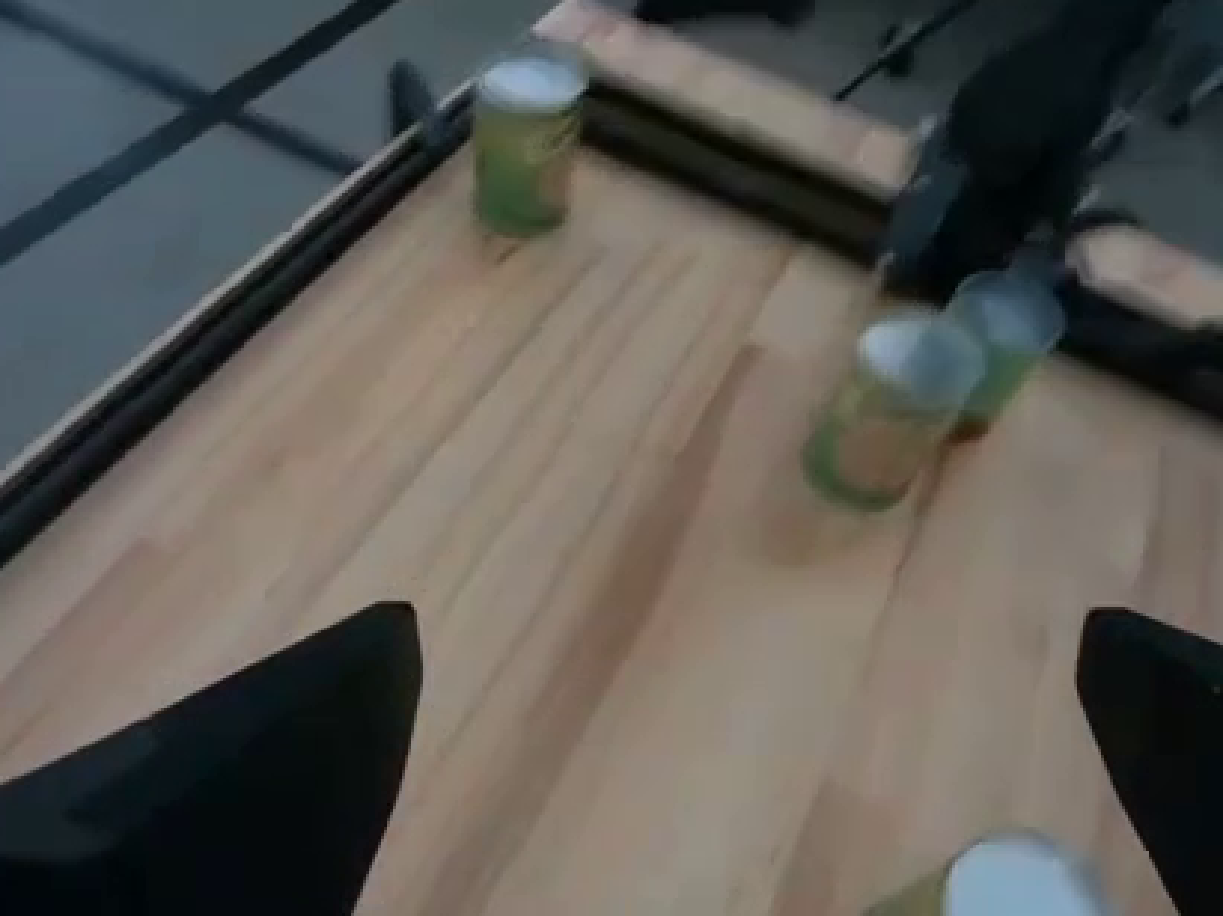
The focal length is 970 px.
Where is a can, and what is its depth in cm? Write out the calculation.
Location: (531, 90)
Endpoints: (510, 232), (538, 43)
Size in the image = sqrt((538 - 510)^2 + (232 - 43)^2) = 191 px
Actual size: about 11.8 cm
Distance from the camera = focal length * actual size / size in the image = 970 * 11.8 / 191 = 59.9 cm
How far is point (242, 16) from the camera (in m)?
2.223
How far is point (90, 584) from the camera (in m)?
0.446
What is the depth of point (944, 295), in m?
0.678
